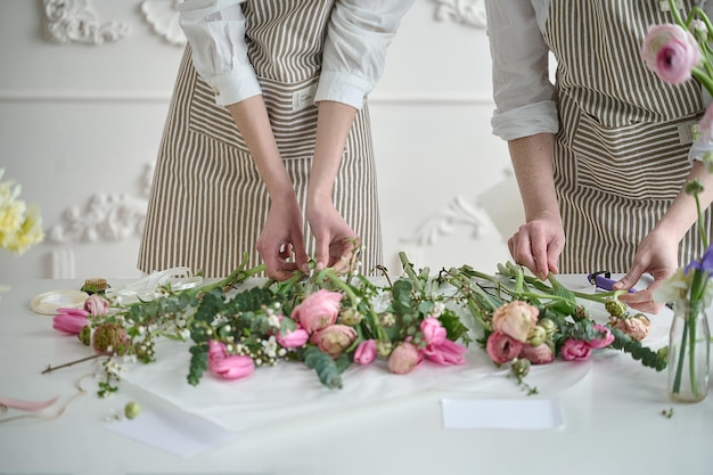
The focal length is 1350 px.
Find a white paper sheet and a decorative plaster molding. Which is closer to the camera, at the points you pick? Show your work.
White paper sheet: pixel (501, 414), depth ≈ 181.4 cm
Decorative plaster molding: pixel (105, 216), depth ≈ 430.5 cm
Compare the depths: 181.4 < 430.5
Closer: white paper sheet
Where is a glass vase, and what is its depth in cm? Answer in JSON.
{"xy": [689, 352], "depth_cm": 182.3}
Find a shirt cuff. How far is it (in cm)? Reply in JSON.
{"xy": [526, 121], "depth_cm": 262.0}
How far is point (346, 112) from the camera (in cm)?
258.2
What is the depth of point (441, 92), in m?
4.29
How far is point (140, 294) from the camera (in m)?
2.21
